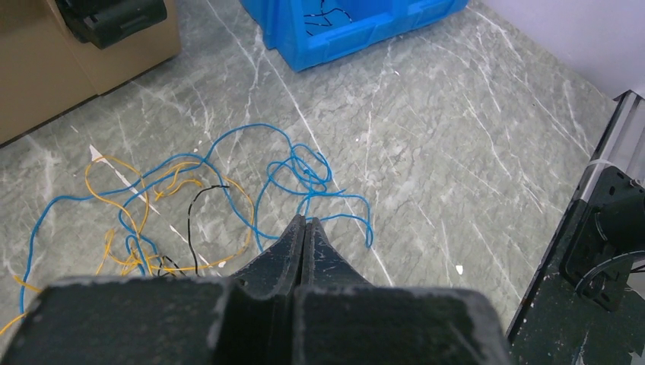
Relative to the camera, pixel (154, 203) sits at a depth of 31.1 cm.
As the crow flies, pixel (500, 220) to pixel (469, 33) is 31.2 cm.
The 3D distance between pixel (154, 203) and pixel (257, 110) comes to 14.9 cm.
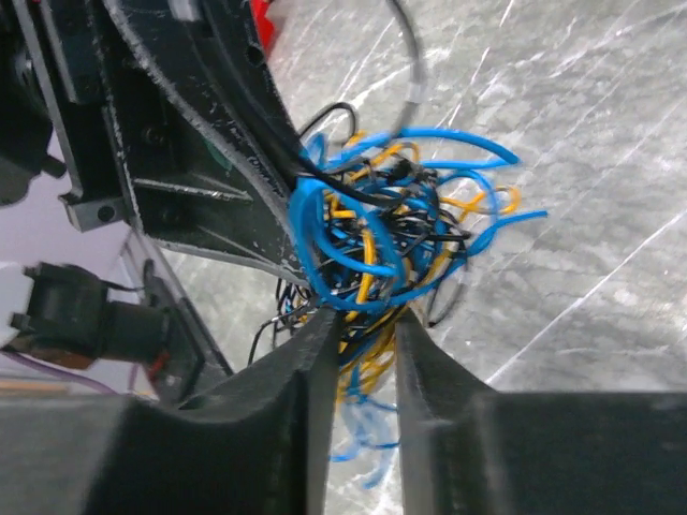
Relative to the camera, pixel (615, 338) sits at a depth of 19.3 cm.
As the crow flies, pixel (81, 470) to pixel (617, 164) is 23.8 cm.
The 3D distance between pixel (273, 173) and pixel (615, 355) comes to 16.1 cm.
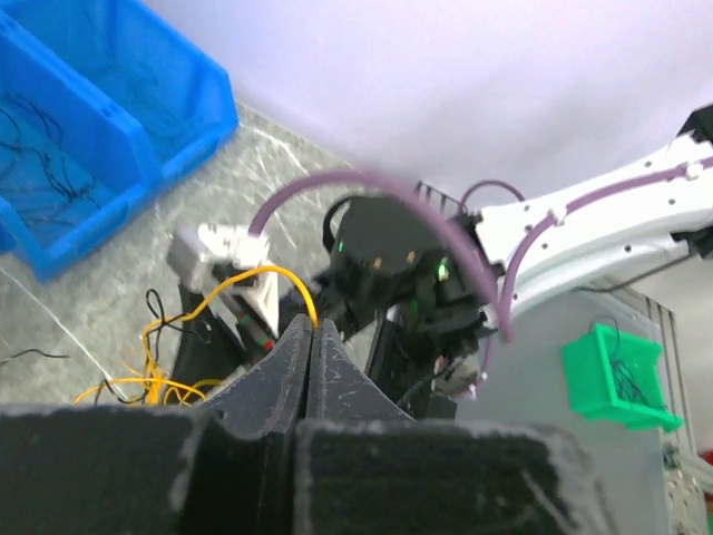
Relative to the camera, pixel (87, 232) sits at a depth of 46.4 cm.
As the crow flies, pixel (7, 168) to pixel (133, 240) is 15.1 cm.
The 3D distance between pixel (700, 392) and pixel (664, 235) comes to 138.4 cm.
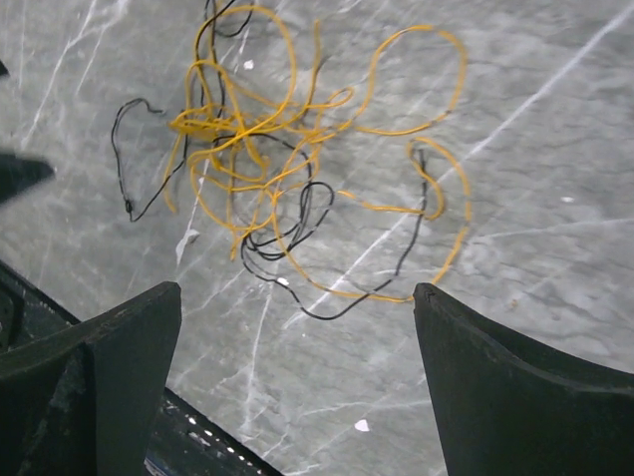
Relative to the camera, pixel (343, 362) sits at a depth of 28.0 cm.
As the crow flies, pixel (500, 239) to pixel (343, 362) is 12.3 cm.
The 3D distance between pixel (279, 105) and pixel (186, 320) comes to 17.5 cm.
